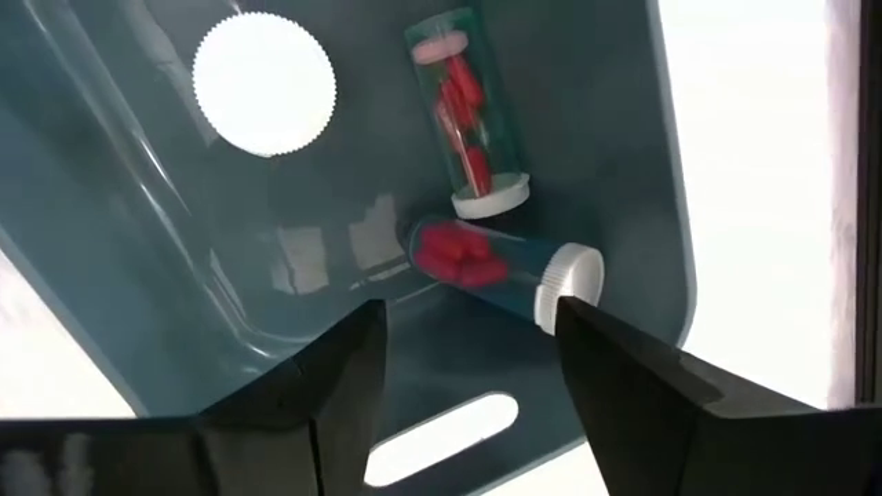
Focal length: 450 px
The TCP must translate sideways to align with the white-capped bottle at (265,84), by 4.4 centimeters left.
